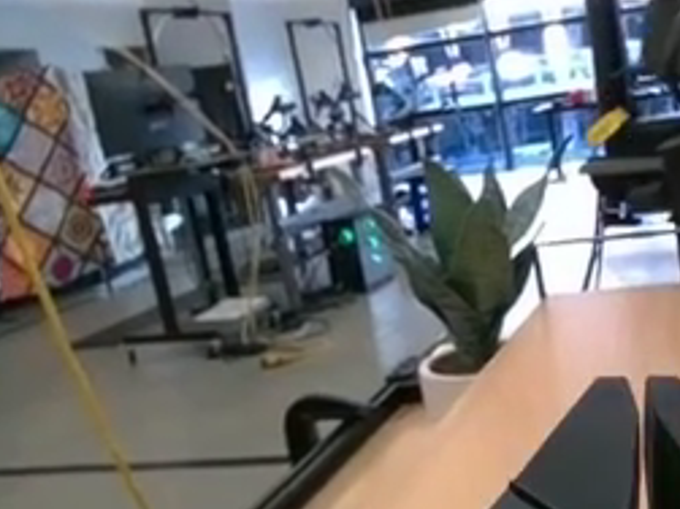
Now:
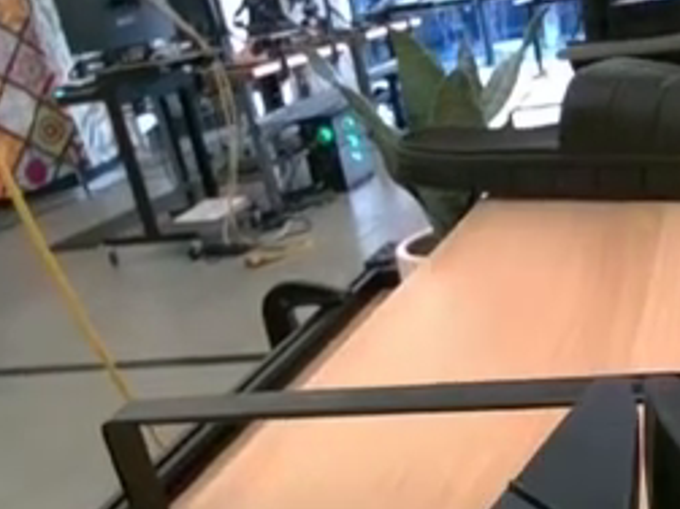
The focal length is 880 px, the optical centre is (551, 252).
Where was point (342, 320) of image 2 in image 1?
[363, 436]
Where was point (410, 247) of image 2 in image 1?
[433, 365]
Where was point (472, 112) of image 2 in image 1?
[498, 237]
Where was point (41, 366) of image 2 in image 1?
[54, 466]
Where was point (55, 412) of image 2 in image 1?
out of view
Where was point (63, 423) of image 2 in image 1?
out of view
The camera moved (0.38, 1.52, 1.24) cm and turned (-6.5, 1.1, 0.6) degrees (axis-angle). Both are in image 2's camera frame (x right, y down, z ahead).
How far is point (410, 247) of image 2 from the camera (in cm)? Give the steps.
Same point in image 1: (433, 365)
Lens distortion: small
Without the rotation = (433, 365) rotated by (6.5, -1.1, -0.6) degrees = (417, 266)
Shift in y = 266 - 247 = 19 px
Pixels from centre = 266 - 252 = 14 px
Depth = (focal length * move down - pixels from centre * move ahead) / shift = (880 * 1.52 - 14 * 1.24) / 19 = (1337.6 - 17.36) / 19 = 1320.24 / 19 = 69.5 cm
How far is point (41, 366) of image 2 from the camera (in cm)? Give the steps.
Same point in image 1: (54, 466)
Lens distortion: small
Without the rotation = (54, 466) rotated by (6.5, -1.1, -0.6) degrees = (44, 370)
Shift in y = 370 - 366 = 4 px, too small to triangulate
Depth ≈ 311.1 cm
